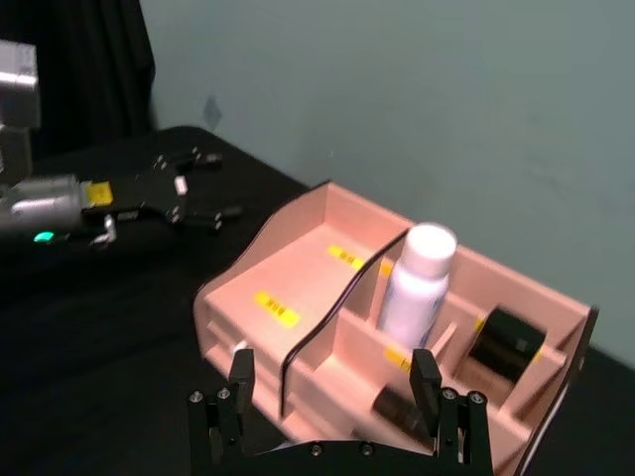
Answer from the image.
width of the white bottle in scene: 4.1 centimeters
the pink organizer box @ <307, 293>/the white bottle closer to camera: The white bottle
